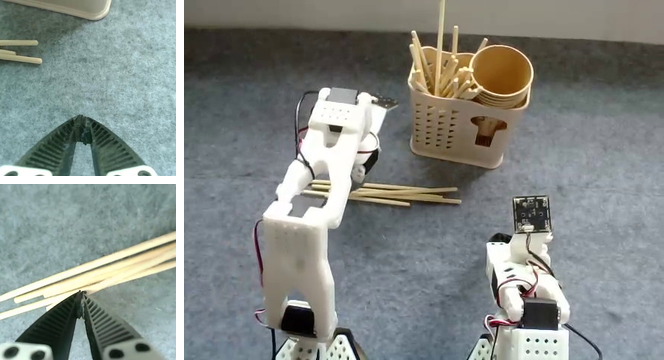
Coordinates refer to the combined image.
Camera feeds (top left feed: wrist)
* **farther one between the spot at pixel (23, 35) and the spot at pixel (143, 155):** spot at pixel (23, 35)
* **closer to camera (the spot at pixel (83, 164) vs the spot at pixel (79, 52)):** spot at pixel (83, 164)
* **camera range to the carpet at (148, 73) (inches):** 6.6
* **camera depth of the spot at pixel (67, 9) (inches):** 7.3
